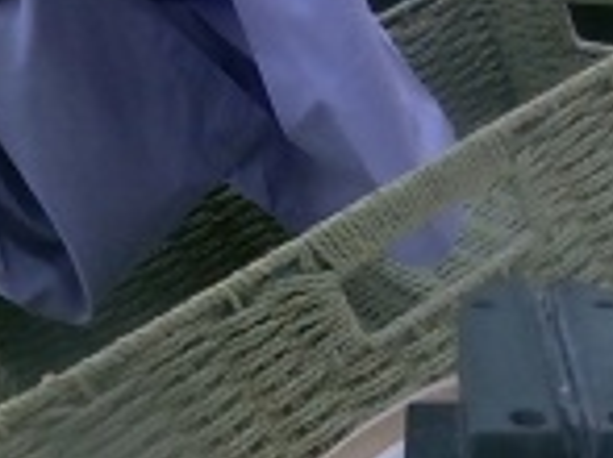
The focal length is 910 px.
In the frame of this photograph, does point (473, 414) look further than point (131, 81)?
No

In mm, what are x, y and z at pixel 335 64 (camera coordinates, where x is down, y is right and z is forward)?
(-69, 14, 392)

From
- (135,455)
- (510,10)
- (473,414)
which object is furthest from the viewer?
(510,10)

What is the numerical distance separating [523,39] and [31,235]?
1.063 feet

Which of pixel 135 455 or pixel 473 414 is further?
pixel 135 455

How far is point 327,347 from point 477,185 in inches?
3.24

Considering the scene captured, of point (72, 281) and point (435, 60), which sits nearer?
point (72, 281)

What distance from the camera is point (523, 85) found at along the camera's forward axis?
594 millimetres

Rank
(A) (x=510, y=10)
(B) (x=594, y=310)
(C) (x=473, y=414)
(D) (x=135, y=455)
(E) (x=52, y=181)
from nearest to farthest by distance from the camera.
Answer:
(C) (x=473, y=414)
(B) (x=594, y=310)
(D) (x=135, y=455)
(E) (x=52, y=181)
(A) (x=510, y=10)

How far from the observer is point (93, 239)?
41.7 centimetres

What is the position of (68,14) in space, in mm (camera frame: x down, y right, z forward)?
(-88, -95, 403)

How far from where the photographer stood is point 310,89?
393 millimetres

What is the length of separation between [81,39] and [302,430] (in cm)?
19.1

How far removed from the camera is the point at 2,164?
41.2 cm

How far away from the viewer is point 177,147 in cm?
43.7

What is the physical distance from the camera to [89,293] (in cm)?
41.7

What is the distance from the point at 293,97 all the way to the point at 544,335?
30.4cm

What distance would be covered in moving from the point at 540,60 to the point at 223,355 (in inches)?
13.23

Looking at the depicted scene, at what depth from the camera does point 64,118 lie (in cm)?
40.3

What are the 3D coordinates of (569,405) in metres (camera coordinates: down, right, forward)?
(0.017, 0.025, 0.083)

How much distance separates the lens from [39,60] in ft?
1.29

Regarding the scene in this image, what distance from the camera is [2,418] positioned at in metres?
0.30

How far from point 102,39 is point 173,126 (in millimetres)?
48
